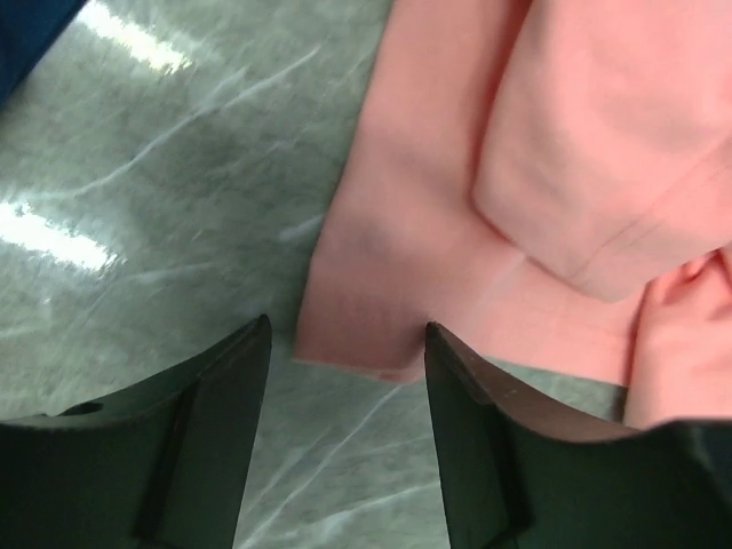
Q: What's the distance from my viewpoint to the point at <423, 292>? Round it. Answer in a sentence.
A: The photo places the point at <423, 292> at a depth of 17cm.
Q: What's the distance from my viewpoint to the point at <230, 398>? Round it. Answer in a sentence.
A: The photo places the point at <230, 398> at a depth of 11cm.
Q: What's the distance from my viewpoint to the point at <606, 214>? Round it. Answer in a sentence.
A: The photo places the point at <606, 214> at a depth of 15cm.
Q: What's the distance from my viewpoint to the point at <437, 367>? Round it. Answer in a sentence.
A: The photo places the point at <437, 367> at a depth of 12cm.
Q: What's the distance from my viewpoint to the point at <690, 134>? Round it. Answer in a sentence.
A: The photo places the point at <690, 134> at a depth of 14cm.
